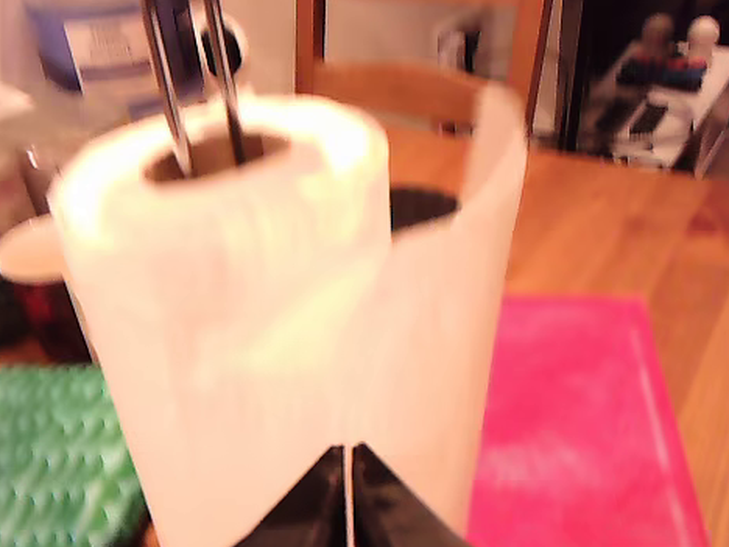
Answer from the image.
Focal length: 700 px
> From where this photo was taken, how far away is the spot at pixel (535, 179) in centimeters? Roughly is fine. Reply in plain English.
Its depth is about 67 cm.
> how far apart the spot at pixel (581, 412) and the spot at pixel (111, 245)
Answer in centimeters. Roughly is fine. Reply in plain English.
I get 33 cm.
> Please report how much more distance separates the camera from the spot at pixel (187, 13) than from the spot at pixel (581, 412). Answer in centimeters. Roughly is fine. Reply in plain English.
It's 25 cm deeper.
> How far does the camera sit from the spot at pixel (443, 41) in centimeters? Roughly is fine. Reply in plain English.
Around 137 cm.
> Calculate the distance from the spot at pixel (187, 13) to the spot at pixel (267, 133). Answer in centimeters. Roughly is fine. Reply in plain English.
Somewhere around 52 cm.
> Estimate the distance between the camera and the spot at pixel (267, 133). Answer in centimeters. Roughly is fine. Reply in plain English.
The camera is 22 cm from the spot at pixel (267, 133).
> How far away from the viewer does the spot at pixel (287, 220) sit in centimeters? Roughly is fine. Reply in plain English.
Looks like 17 cm.
